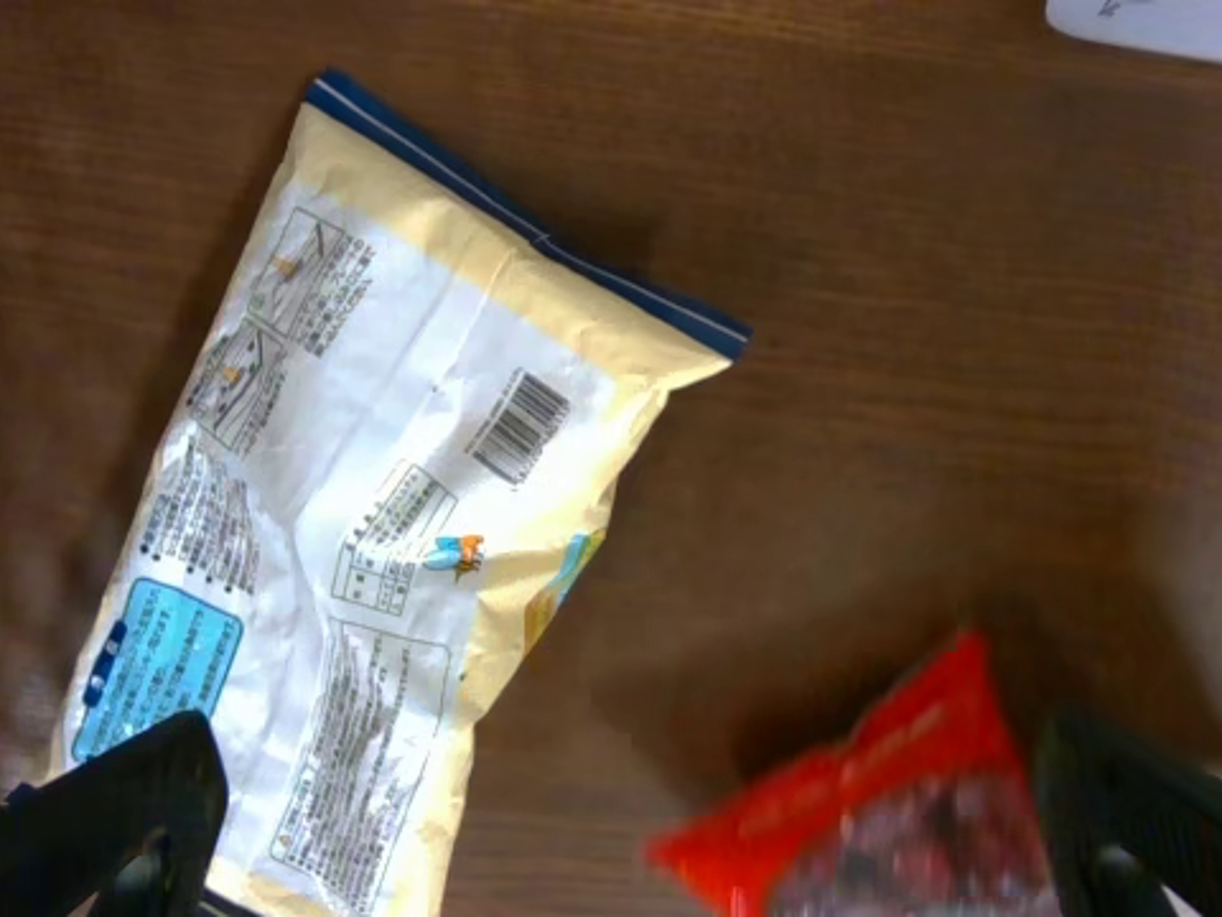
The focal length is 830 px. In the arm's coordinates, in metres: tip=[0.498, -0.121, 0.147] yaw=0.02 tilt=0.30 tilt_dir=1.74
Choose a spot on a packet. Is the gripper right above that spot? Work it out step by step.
Packet: pixel (436, 378)
Where the gripper would land: (655, 493)
Error right in the picture ~ -0.054 m
Error up in the picture ~ 0.035 m
Picture right, in the arm's axes = (cos(yaw), sin(yaw)) = (cos(0.02), sin(0.02)) = (1.000, 0.020)
Picture up, in the arm's axes = (-sin(yaw), cos(yaw)) = (-0.020, 1.000)
Move = error right * picture right + error up * picture up = -0.054 * (1.000, 0.020) + 0.035 * (-0.020, 1.000) = (-0.055, 0.034) m
Goal = tip + move = (0.498, -0.121) + (-0.055, 0.034) = (0.443, -0.087) m
Distance to move = sqrt((-0.055)**2 + 0.034**2) = 0.065 m
Lined up (within 0.02 m)? 0.065 >= 0.02, so no
